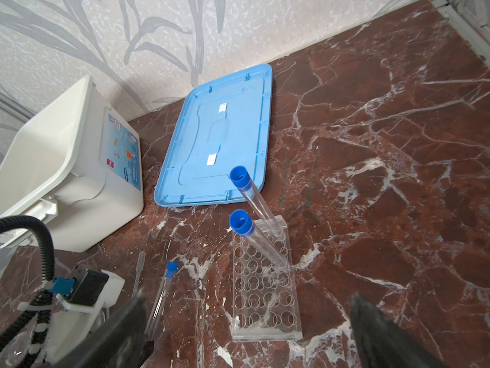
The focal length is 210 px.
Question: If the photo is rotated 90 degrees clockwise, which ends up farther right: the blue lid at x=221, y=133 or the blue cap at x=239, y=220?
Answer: the blue lid

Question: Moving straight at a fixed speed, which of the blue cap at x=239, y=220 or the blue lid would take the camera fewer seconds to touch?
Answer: the blue cap

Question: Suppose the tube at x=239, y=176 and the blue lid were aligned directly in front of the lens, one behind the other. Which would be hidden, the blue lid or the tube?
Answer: the blue lid

